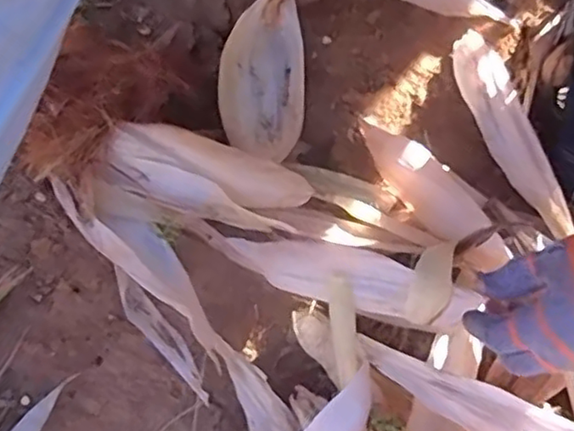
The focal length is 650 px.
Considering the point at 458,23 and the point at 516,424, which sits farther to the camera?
the point at 458,23

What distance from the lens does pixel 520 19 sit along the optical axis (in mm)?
666

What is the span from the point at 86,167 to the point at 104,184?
0.070ft

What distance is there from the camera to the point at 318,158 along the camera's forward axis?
23.41 inches

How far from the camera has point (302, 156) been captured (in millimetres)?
599

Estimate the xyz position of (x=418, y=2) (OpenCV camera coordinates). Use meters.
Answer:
(0.134, -0.217, 0.648)

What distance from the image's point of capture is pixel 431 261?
1.632 feet

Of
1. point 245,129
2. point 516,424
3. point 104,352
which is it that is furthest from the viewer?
point 245,129

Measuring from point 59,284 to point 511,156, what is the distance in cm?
42.5

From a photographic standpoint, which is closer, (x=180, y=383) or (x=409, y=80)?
(x=180, y=383)

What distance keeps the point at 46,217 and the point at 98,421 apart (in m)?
0.178

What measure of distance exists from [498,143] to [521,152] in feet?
0.087

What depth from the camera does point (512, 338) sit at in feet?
1.255

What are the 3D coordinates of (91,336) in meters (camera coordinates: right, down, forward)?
(-0.155, 0.095, 0.524)

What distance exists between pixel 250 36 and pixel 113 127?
0.166 m

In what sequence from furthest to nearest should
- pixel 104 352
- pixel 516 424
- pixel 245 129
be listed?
pixel 245 129, pixel 104 352, pixel 516 424

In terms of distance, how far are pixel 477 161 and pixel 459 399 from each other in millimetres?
263

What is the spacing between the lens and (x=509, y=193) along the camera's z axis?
2.018ft

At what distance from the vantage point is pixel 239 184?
1.807 ft

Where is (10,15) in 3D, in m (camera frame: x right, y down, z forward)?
(-0.128, -0.093, 0.300)

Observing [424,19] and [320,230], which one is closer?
[320,230]

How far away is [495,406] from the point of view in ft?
1.449

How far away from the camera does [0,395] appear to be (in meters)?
0.515
